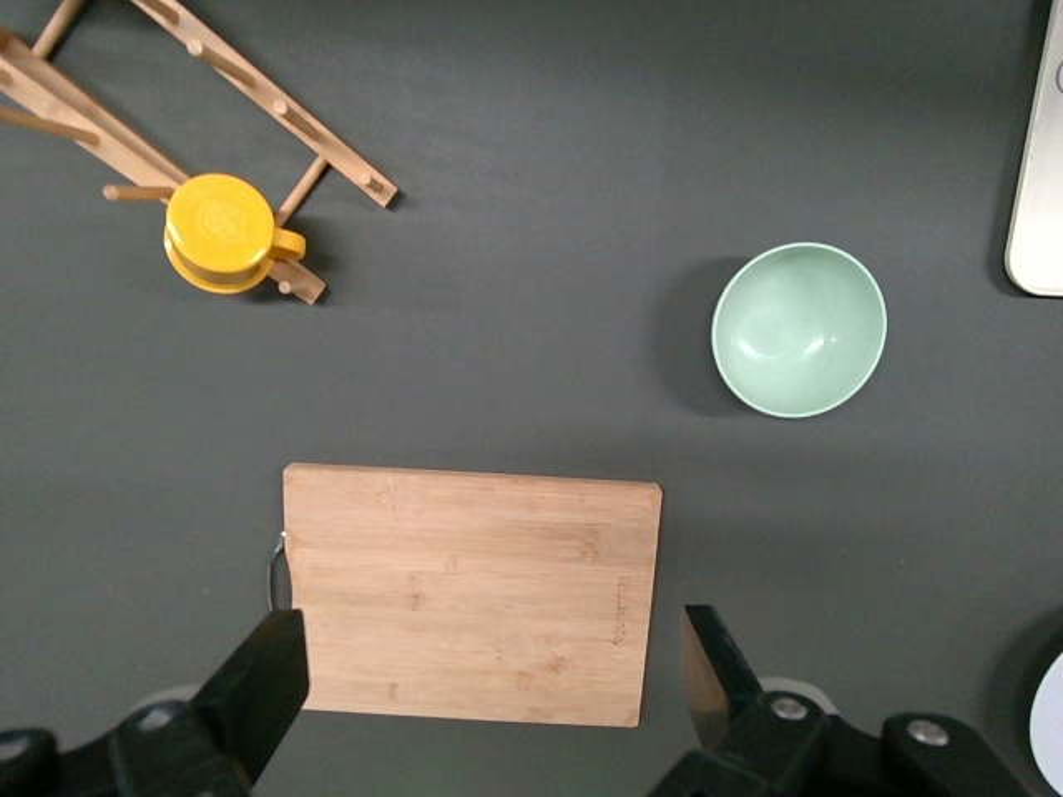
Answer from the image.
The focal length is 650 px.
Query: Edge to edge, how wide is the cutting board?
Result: 323 mm.
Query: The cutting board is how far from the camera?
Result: 579 mm.
